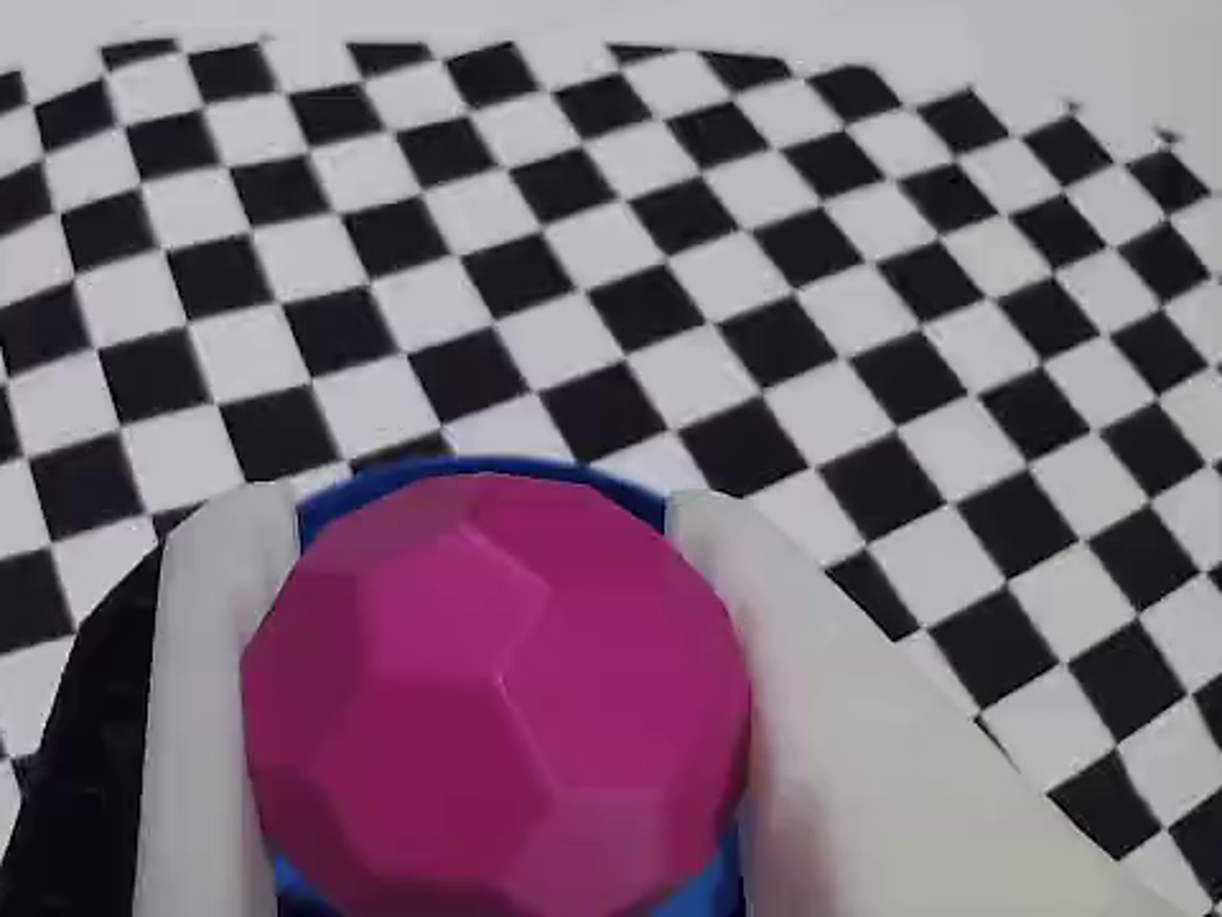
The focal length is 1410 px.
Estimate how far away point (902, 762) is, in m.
0.08
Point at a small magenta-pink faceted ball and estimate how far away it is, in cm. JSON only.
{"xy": [497, 681], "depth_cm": 7.6}
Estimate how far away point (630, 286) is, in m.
0.29
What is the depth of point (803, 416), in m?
0.27
